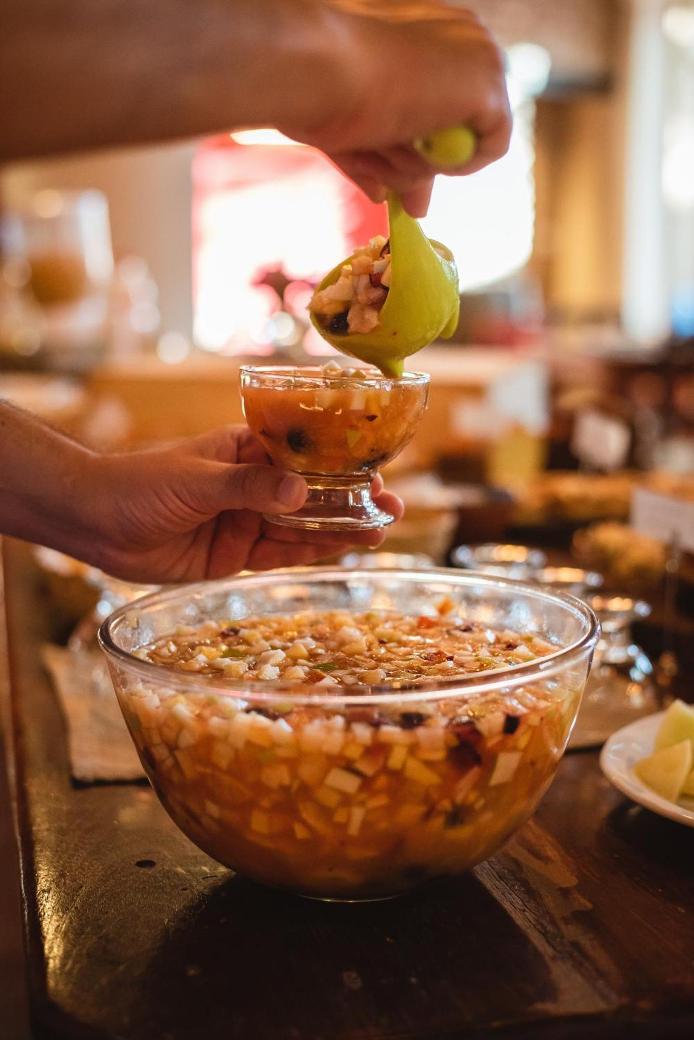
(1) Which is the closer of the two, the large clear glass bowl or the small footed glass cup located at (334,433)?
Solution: the large clear glass bowl
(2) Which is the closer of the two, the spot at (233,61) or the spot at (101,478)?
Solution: the spot at (233,61)
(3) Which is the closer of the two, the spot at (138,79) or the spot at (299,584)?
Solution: the spot at (138,79)
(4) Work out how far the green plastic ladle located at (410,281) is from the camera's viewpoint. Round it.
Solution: 85 cm
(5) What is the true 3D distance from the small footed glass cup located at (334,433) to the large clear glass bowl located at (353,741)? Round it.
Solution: 19 cm
